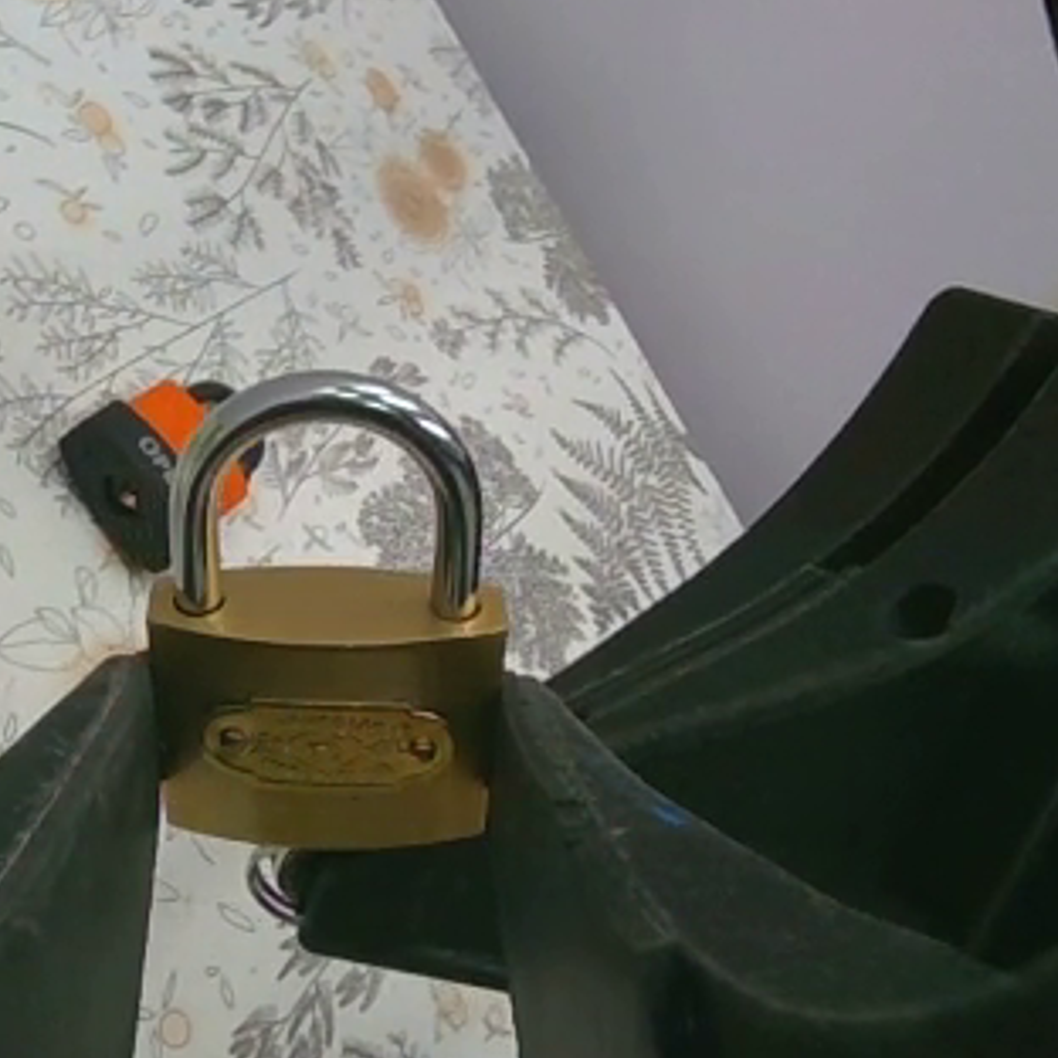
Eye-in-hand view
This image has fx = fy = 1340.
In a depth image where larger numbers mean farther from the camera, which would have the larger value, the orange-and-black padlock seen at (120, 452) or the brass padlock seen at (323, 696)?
The orange-and-black padlock
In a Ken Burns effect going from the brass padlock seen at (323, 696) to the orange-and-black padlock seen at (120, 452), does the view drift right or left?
Left
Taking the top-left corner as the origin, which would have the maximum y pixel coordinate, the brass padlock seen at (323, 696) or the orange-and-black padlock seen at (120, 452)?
The brass padlock
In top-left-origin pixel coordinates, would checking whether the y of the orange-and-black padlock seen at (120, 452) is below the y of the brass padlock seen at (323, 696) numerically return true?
Yes
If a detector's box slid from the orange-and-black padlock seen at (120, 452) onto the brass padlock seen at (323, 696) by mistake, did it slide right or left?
Right
